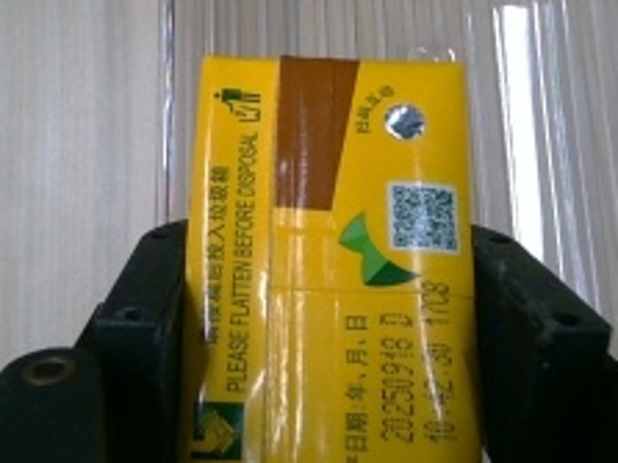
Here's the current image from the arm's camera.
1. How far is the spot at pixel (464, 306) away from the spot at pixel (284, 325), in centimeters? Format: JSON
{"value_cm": 2.2}
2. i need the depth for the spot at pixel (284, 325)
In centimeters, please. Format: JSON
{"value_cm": 7.0}
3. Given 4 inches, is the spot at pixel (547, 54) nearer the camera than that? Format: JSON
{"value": false}
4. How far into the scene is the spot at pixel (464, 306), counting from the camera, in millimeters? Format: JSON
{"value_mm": 75}
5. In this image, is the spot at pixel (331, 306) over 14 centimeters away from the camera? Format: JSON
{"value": false}
